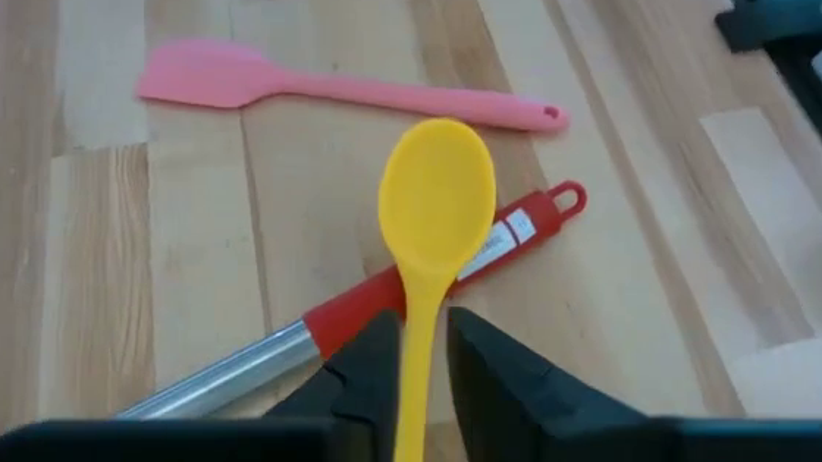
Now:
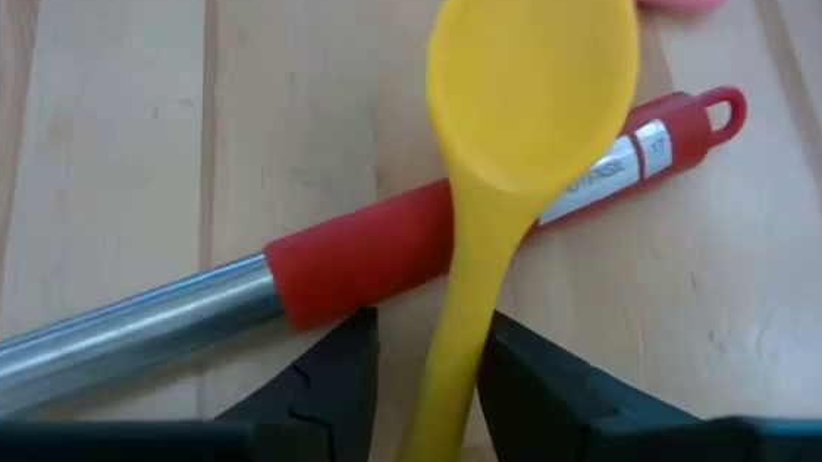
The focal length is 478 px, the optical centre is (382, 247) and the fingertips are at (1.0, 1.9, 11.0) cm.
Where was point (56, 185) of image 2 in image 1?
[176, 295]
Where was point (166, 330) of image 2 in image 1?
[259, 369]
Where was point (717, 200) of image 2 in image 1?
[579, 249]
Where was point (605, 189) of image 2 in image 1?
[496, 254]
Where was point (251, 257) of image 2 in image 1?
[297, 322]
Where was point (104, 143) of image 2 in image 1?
[200, 266]
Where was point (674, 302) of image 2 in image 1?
[557, 318]
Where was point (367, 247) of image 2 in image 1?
[362, 310]
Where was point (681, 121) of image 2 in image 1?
[537, 208]
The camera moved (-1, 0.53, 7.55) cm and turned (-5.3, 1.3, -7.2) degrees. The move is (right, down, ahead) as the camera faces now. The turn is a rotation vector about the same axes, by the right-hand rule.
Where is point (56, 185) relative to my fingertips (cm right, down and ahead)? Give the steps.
Same point in image 1: (176, 295)
Lens distortion: small
With the camera's turn undone = (176, 295) rotated by (5.3, -1.3, 7.2) degrees = (162, 224)
Parallax in x = 162 - 56 = 106 px
Pixels from centre = 162 - 382 = -220 px
Depth = (focal length * move right - pixels from centre * move ahead) / parallax = (478 * (-1) - (-220) * 7.55) / 106 = (-478 - (-1661)) / 106 = 1183 / 106 = 11.2 cm
Right of the camera = (x - centre x) * depth / focal length = (56 - 382) * 11.2 / 478 = -7.6 cm
Down from the camera = (y - centre y) * depth / focal length = (185 - 247) * 11.2 / 478 = -1.5 cm
From the fingertips = (right, down, depth) - fingertips = (-7.6, -1.5, 11.2) - (1.0, 1.9, 11.0) = (-8.6, -3.4, 0.2) cm
Is that point where the fingertips would close? no
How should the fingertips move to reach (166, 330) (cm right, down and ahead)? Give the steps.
Same point in image 1: (259, 369)
Lens distortion: small
With the camera's turn undone = (259, 369) rotated by (5.3, -1.3, 7.2) degrees = (238, 307)
Parallax in x = 238 - 166 = 72 px
Pixels from centre = 238 - 382 = -144 px
Depth = (focal length * move right - pixels from centre * move ahead) / parallax = (478 * (-1) - (-144) * 7.55) / 72 = (-478 - (-1087.2)) / 72 = 609.2 / 72 = 8.5 cm
Right of the camera = (x - centre x) * depth / focal length = (166 - 382) * 8.5 / 478 = -3.8 cm
Down from the camera = (y - centre y) * depth / focal length = (330 - 247) * 8.5 / 478 = 1.5 cm
From the fingertips = (right, down, depth) - fingertips = (-3.8, 1.5, 8.5) - (1.0, 1.9, 11.0) = (-4.8, -0.4, -2.5) cm
Is that point where the fingertips would close? maybe
